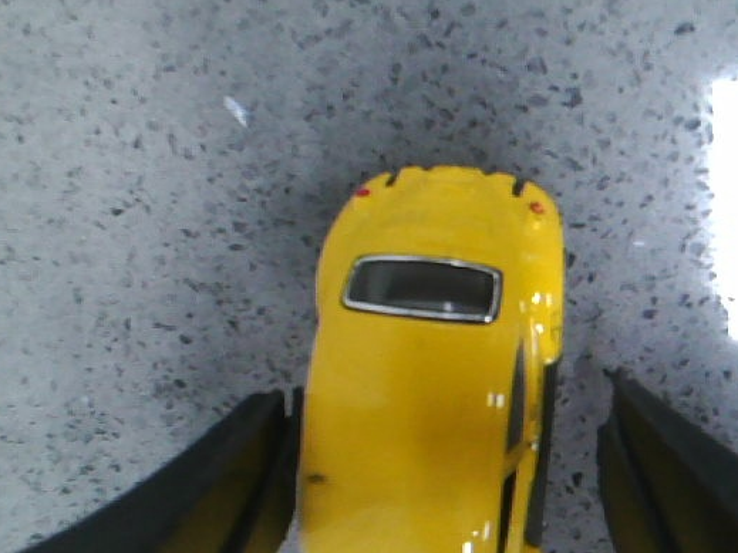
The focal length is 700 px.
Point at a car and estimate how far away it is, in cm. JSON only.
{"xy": [437, 347], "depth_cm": 10.5}
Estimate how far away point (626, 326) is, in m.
0.138
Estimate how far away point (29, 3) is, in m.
0.160
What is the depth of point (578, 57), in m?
0.135
